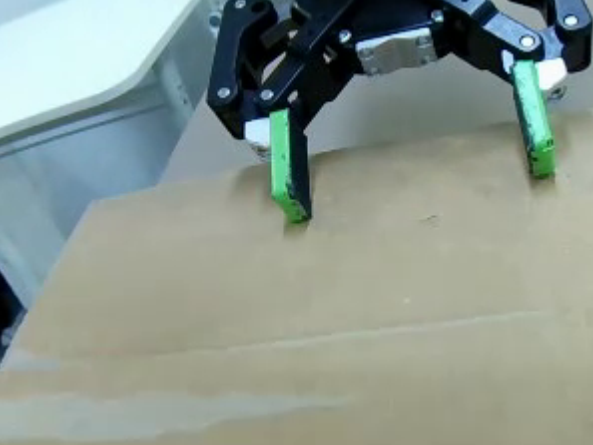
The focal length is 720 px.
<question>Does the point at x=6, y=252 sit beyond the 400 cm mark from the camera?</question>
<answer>no</answer>
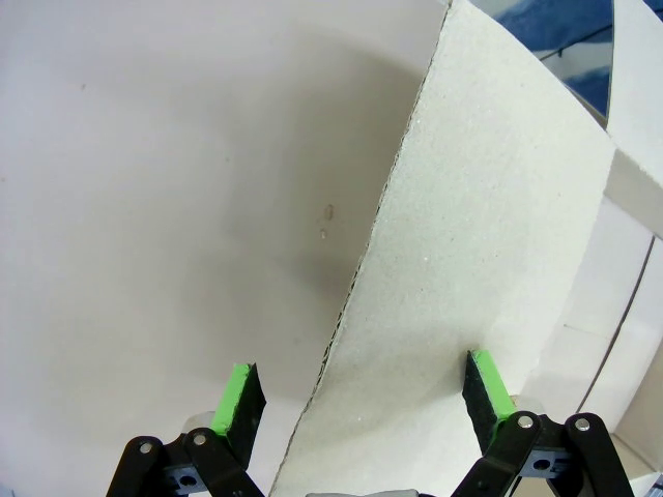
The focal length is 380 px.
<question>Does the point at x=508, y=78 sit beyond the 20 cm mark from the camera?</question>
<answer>no</answer>
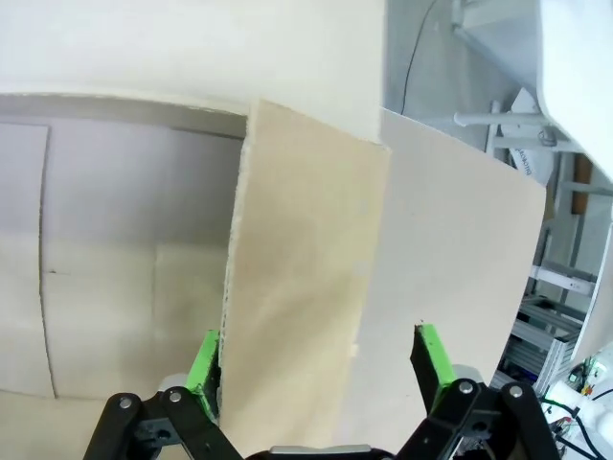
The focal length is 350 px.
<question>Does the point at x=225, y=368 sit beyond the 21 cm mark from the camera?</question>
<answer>no</answer>
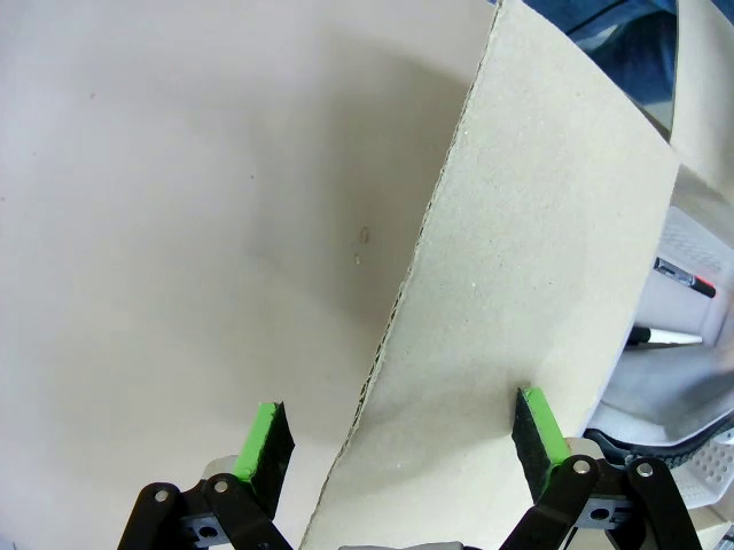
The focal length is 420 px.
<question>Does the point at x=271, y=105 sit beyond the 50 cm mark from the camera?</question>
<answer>no</answer>
